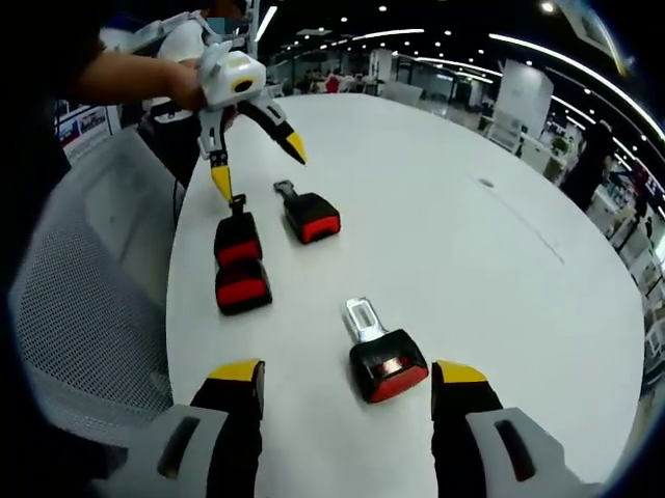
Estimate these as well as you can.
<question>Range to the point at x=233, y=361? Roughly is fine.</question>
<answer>16 cm</answer>
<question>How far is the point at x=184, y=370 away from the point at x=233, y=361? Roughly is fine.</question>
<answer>5 cm</answer>
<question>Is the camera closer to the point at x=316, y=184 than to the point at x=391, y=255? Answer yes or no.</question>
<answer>no</answer>
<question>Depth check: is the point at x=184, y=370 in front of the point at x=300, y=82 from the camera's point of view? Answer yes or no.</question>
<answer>yes</answer>
